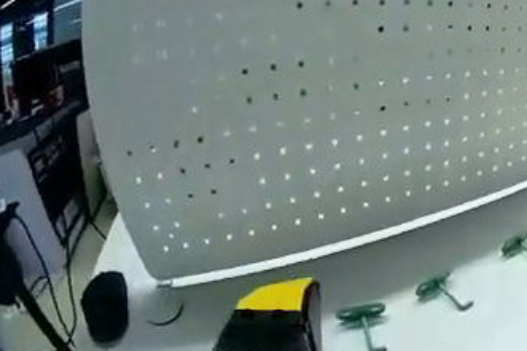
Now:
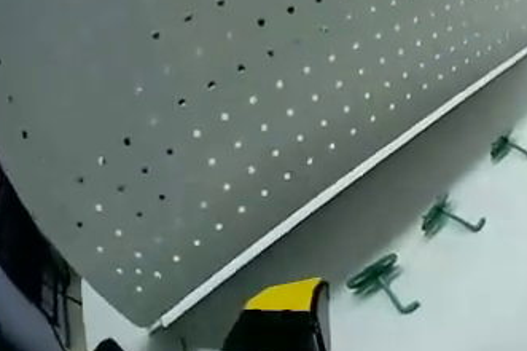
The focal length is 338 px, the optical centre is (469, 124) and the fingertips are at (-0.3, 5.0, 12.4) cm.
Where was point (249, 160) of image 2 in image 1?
[293, 192]
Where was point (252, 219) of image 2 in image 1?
[280, 238]
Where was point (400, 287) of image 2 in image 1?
[379, 333]
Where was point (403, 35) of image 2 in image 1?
[451, 129]
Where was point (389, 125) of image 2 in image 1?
[421, 202]
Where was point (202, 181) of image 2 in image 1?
[250, 193]
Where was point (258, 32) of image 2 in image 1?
[323, 96]
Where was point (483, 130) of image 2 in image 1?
[505, 227]
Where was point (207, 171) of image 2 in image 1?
[256, 187]
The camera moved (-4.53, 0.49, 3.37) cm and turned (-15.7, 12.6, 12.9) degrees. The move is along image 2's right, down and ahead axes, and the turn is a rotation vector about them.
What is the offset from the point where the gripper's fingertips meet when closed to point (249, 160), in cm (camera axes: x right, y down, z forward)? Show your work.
Same point in image 1: (293, 192)
Lens distortion: too large to triangulate
Depth: about 22.4 cm
Right of the camera: about -17.4 cm
Down from the camera: about 2.8 cm
From the fingertips = (right, down, depth) - fingertips = (-17.4, 2.8, 22.4) - (-0.3, 5.0, 12.4) = (-17.1, -2.2, 10.0) cm
Would the fingertips close on that exact spot? no
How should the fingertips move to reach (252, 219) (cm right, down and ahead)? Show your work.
Same point in image 1: (280, 238)
Lens distortion: too large to triangulate
Depth: about 23.7 cm
Right of the camera: about -18.6 cm
Down from the camera: about 8.1 cm
From the fingertips = (right, down, depth) - fingertips = (-18.6, 8.1, 23.7) - (-0.3, 5.0, 12.4) = (-18.3, 3.1, 11.3) cm
Would the fingertips close on that exact spot? no
